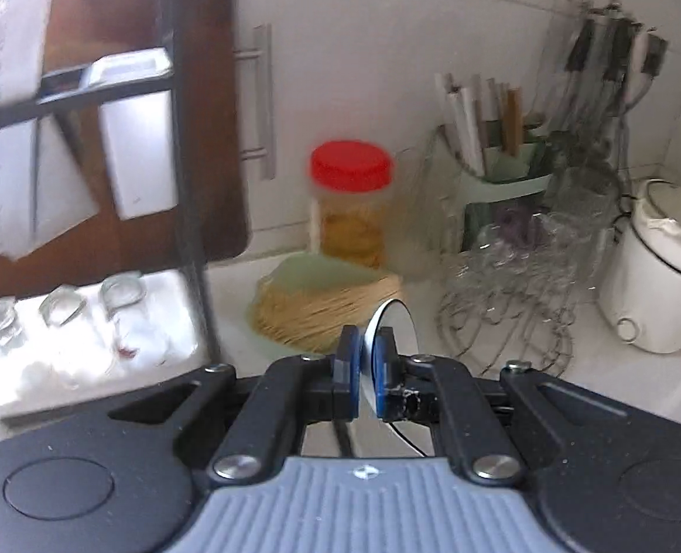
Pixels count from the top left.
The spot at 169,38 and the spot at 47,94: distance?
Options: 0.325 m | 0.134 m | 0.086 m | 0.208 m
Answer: 0.086 m
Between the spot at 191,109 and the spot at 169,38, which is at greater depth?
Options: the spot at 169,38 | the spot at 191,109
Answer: the spot at 191,109
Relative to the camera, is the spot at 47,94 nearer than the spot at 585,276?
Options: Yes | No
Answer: Yes
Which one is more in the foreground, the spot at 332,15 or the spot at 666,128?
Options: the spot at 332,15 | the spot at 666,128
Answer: the spot at 332,15
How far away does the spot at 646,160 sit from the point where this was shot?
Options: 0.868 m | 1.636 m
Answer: 0.868 m
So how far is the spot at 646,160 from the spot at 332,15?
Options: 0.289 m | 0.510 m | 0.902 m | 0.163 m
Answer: 0.902 m
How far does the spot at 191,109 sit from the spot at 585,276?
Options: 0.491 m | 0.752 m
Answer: 0.491 m
